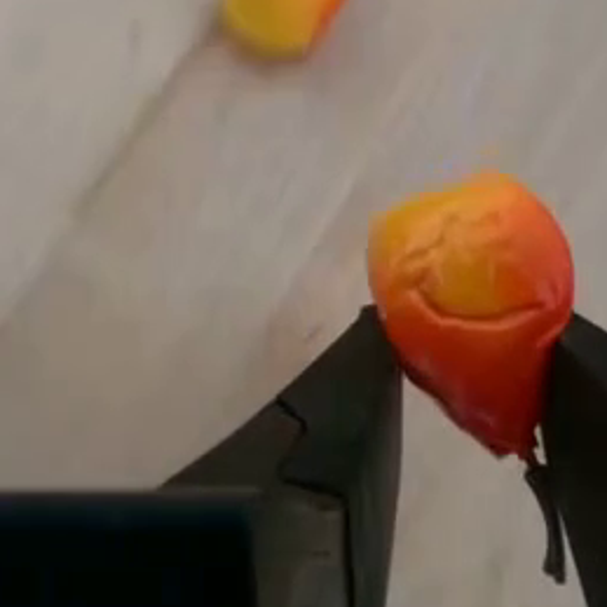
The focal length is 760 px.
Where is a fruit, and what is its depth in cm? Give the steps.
Pixel: (467, 251)
Opposite edges: (443, 190), (532, 457)
Apparent span = √((532 - 443)² + (457 - 190)²) = 281 px
True span ≈ 3.6 cm
Depth = focal length × true span / apparent span = 760 × 3.6 / 281 = 9.7 cm
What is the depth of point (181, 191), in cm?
17.2
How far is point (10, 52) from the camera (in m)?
0.17
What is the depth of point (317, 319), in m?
0.17
